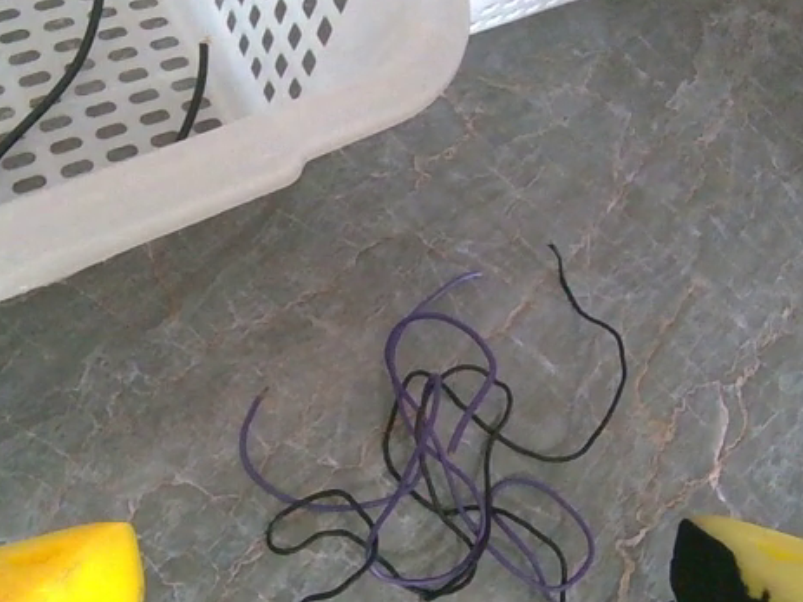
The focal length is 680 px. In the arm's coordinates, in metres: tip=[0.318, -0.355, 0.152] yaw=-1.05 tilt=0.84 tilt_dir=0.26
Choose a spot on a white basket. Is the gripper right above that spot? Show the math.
White basket: pixel (328, 13)
Where the gripper would land: (288, 552)
Error right in the picture ≈ -0.003 m
Error up in the picture ≈ 0.149 m
Picture right, in the arm's axes = (cos(yaw), sin(yaw)) = (cos(-1.05), sin(-1.05)) = (0.498, -0.867)
Picture up, in the arm's axes = (-sin(yaw), cos(yaw)) = (0.867, 0.498)
Move = error right * picture right + error up * picture up = -0.003 * (0.498, -0.867) + 0.149 * (0.867, 0.498) = (0.128, 0.077) m
Target = tip + move = (0.318, -0.355) + (0.128, 0.077) = (0.446, -0.278) m
Length of the move = sqrt(0.128^2 + 0.077^2) = 0.149 m
Lined up (within 0.02 m)? 0.149 >= 0.02, so no
